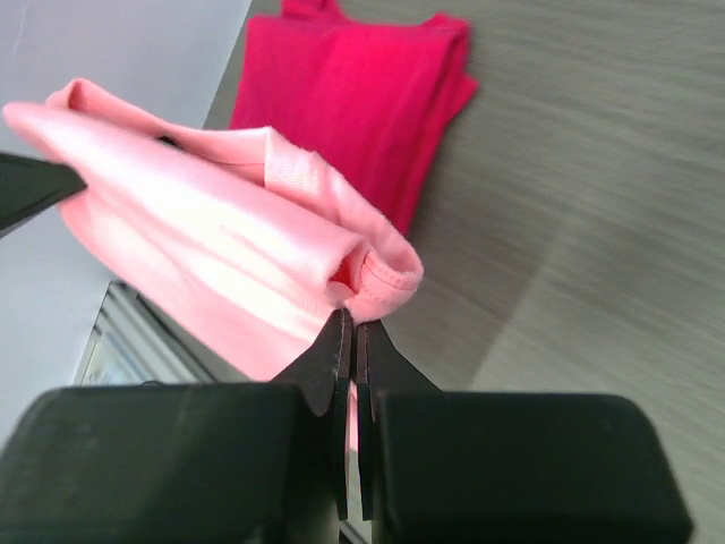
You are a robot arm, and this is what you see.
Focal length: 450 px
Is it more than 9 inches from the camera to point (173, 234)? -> No.
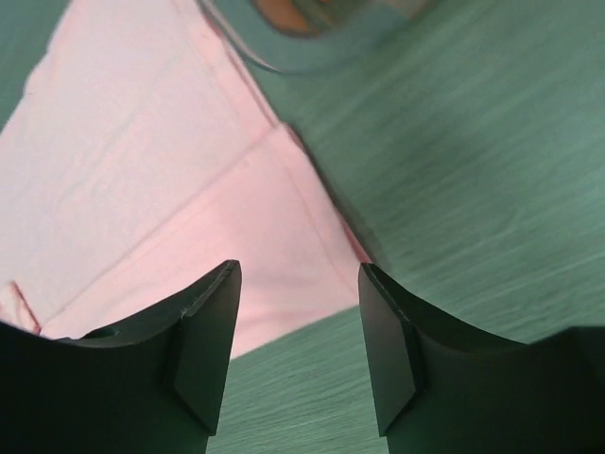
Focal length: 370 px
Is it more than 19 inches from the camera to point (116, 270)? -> No.
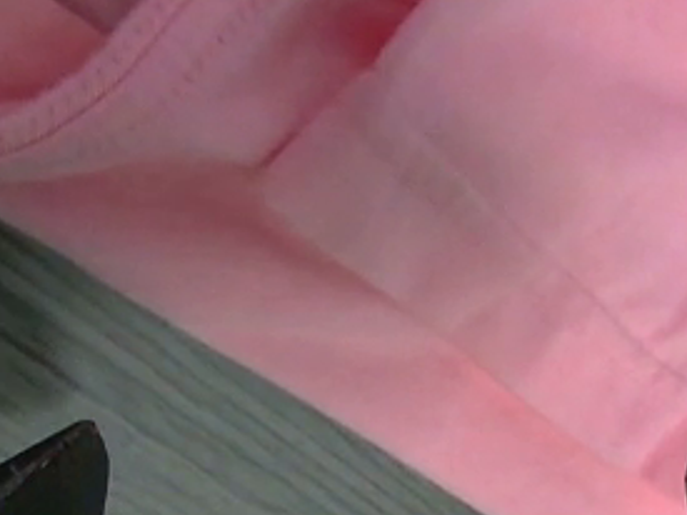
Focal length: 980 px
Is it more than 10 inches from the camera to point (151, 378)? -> No.
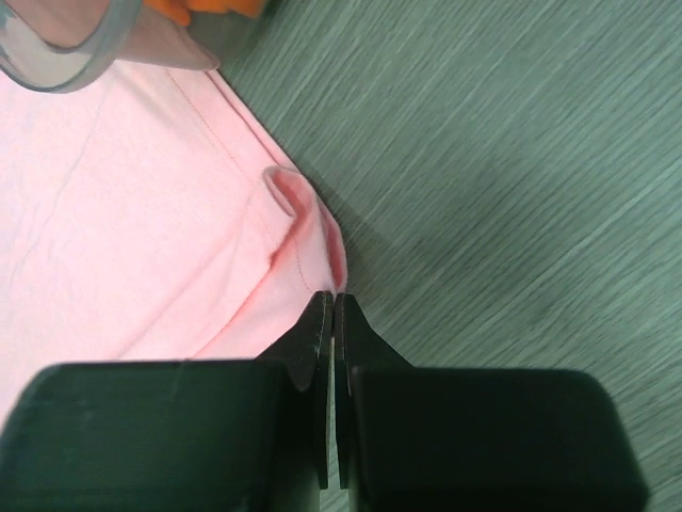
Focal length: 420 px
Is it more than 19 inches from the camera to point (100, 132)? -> No.
